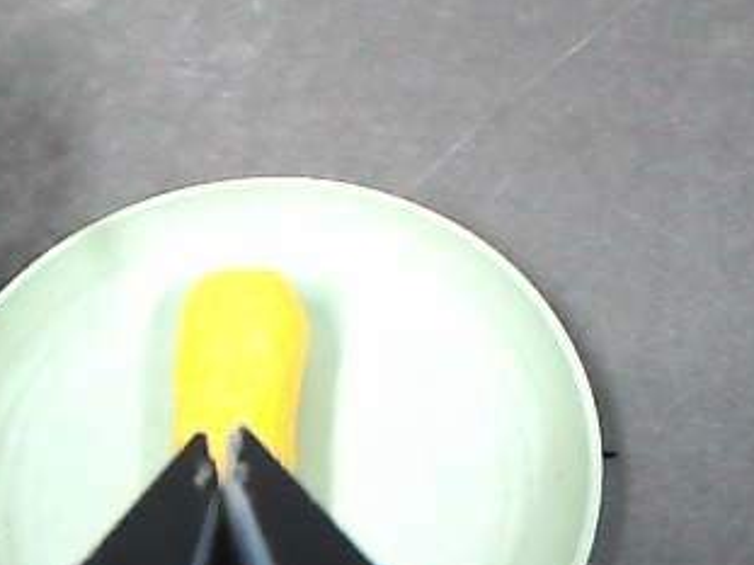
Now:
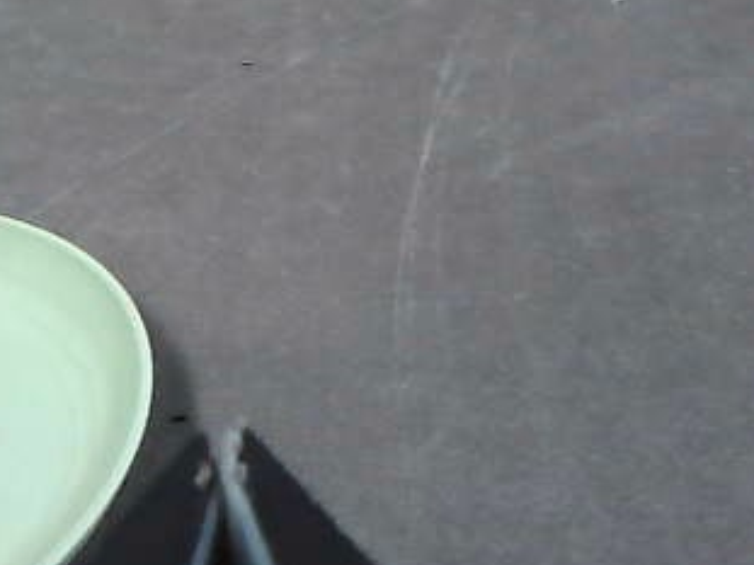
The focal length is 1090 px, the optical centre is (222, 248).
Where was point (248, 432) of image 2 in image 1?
[681, 481]
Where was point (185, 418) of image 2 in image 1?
[615, 455]
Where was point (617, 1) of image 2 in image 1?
out of view
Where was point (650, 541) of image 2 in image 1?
out of view
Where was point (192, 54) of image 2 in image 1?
out of view
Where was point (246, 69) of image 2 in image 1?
out of view
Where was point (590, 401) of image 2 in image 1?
out of view
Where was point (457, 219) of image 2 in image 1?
out of view
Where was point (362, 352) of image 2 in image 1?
out of view
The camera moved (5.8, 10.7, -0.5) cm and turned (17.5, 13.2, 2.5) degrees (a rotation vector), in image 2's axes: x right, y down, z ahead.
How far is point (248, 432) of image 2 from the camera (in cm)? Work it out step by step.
In image 1: (681, 481)
Lens distortion: small
Corrected for the turn = (681, 481) rotated by (-17.5, -13.2, -2.5) degrees = (458, 818)
Disparity in y = 818 - 432 = 386 px
Pixels from centre = 818 - 248 = 570 px
Depth = (focal length * move down - pixels from centre * move ahead) / disparity = (1090 * 10.7 - 570 * (-0.5)) / 386 = (11663 - (-285)) / 386 = 11948 / 386 = 31.0 cm
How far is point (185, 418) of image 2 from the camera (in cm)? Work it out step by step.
In image 1: (615, 455)
Lens distortion: small
Corrected for the turn = (615, 455) rotated by (-17.5, -13.2, -2.5) degrees = (390, 797)
Disparity in y = 797 - 418 = 379 px
Pixels from centre = 797 - 248 = 549 px
Depth = (focal length * move down - pixels from centre * move ahead) / disparity = (1090 * 10.7 - 549 * (-0.5)) / 379 = (11663 - (-274.5)) / 379 = 11937.5 / 379 = 31.5 cm
